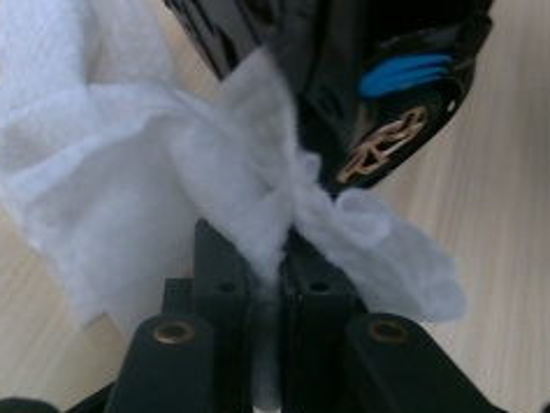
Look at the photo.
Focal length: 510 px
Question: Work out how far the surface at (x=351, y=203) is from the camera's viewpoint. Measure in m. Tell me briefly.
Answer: The z-distance from the camera to the surface at (x=351, y=203) is 0.095 m.

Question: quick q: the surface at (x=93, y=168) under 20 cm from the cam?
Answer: yes

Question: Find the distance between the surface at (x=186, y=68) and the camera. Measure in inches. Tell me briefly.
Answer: From where the picture was taken, the surface at (x=186, y=68) is about 5.9 in away.

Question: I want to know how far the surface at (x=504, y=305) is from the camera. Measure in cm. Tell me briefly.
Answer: The camera is separated from the surface at (x=504, y=305) by 17.5 cm.

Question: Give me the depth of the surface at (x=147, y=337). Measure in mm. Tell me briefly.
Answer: The distance from the camera to the surface at (x=147, y=337) is 66 mm.

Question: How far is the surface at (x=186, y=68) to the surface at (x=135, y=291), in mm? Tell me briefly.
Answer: Between the surface at (x=186, y=68) and the surface at (x=135, y=291), the distance is 78 mm.

